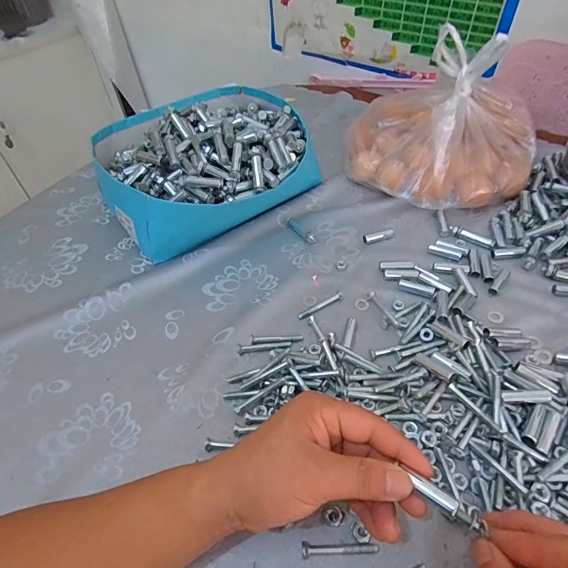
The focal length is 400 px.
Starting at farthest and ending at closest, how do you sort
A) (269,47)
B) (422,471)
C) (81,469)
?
(269,47) > (81,469) > (422,471)

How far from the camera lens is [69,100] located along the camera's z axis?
116.0 centimetres

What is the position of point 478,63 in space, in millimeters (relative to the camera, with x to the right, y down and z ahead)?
(231, -262, 474)

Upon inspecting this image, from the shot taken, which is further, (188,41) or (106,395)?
(188,41)

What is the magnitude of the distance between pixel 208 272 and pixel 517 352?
1.156ft

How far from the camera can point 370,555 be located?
0.296 m

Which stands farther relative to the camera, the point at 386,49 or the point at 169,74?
the point at 169,74

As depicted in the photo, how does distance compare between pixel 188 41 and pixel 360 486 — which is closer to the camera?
pixel 360 486

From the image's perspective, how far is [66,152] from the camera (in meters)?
1.226

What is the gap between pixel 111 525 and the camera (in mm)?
253

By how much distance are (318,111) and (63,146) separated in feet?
2.829

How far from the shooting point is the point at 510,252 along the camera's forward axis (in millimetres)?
481

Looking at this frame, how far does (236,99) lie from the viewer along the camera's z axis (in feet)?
2.086

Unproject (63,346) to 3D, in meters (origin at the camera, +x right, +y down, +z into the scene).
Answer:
(-0.240, 0.068, 0.436)

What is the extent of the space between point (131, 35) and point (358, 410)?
126.5 cm

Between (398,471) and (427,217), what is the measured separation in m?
0.378

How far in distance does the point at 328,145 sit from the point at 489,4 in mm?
317

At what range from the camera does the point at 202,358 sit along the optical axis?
416 mm

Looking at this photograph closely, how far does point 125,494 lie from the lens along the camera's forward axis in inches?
10.54

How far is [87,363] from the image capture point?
0.422m

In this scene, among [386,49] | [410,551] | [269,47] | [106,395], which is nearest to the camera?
[410,551]

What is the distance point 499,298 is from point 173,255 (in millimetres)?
391

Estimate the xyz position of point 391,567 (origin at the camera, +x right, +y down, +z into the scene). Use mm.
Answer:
(78, 206, 291)
